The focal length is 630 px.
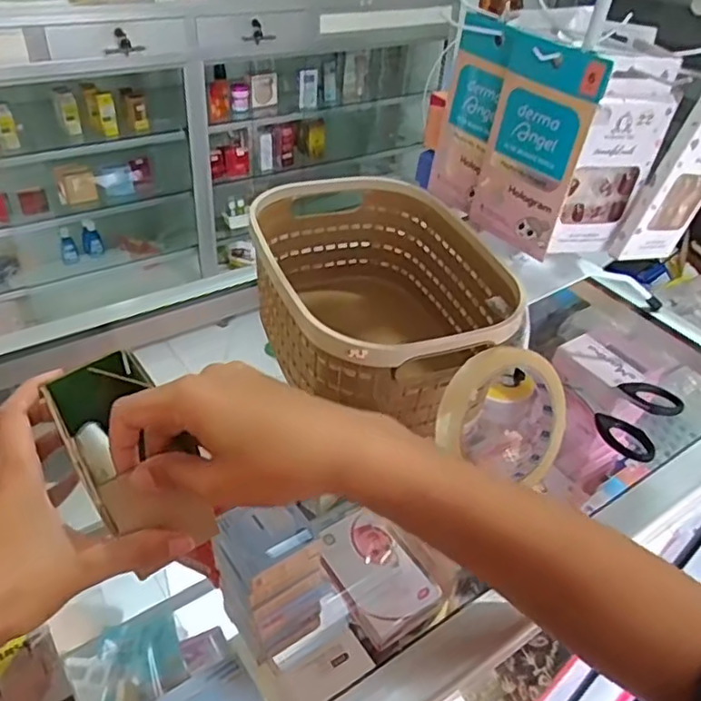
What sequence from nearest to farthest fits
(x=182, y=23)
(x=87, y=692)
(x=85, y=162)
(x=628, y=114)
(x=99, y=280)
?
(x=628, y=114), (x=87, y=692), (x=182, y=23), (x=85, y=162), (x=99, y=280)

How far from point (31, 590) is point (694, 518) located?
2.156 feet

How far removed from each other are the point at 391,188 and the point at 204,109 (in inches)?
54.09

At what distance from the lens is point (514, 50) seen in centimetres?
44.2

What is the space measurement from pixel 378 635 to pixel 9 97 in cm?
157.9

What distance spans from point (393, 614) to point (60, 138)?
1575 mm

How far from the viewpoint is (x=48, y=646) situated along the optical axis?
17.68 inches

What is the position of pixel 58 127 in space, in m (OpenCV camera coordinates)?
(-0.769, -0.587, 1.654)

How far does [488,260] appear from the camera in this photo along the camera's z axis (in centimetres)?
45.4

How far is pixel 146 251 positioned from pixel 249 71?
74.7cm

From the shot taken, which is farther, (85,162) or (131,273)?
(131,273)

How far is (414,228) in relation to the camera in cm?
54.1

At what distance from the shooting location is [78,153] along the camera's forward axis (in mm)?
1697

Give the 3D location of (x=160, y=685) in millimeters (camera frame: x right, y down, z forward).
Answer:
(-210, 370, 693)

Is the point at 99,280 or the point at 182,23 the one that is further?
the point at 99,280

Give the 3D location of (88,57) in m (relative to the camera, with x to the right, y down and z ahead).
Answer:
(-0.629, -0.703, 1.507)

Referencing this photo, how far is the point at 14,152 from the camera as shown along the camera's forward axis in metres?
1.587

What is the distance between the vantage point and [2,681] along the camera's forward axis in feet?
1.403

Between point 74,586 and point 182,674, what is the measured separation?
19.18 inches

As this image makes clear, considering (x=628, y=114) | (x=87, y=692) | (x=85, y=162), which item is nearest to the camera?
(x=628, y=114)

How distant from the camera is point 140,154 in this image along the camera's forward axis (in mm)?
1771

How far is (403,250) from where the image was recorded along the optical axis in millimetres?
558

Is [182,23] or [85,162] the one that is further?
[85,162]
